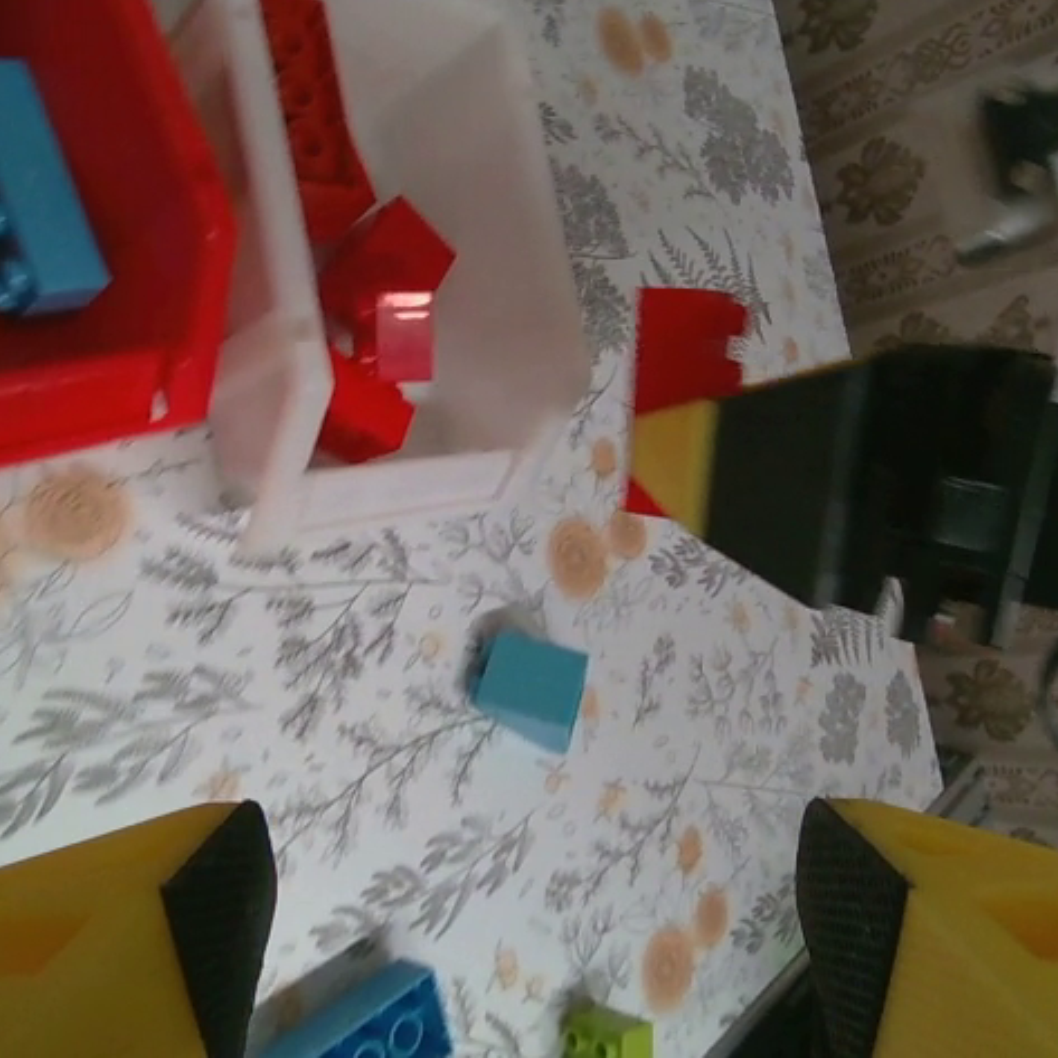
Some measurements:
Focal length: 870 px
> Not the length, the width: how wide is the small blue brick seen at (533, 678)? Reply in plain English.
Just about 4.1cm.
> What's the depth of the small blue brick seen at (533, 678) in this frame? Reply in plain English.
Looks like 34.8cm.
